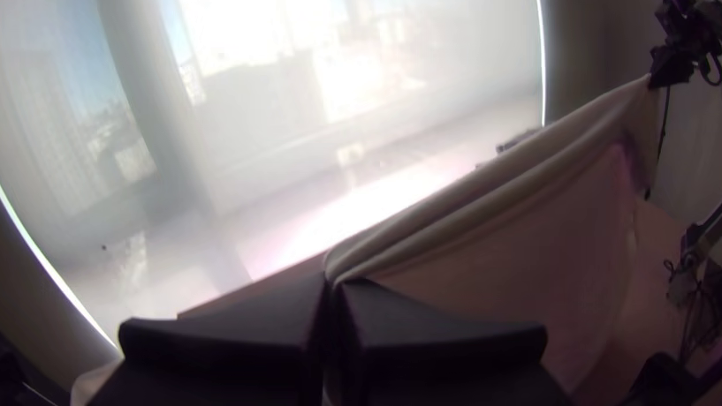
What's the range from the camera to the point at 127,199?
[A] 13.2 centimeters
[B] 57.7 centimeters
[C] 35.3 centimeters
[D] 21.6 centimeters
B

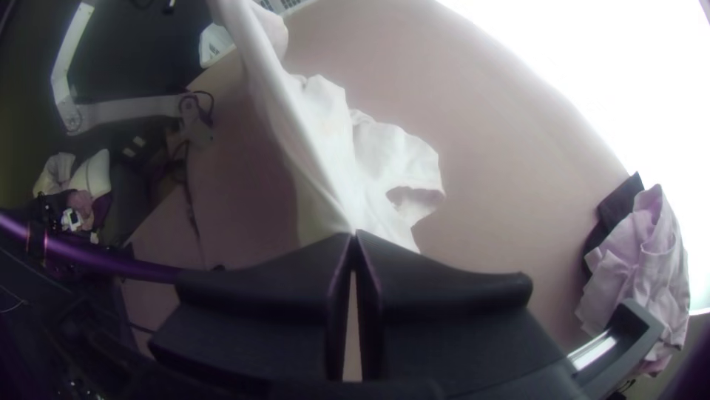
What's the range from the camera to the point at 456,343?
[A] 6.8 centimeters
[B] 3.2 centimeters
B

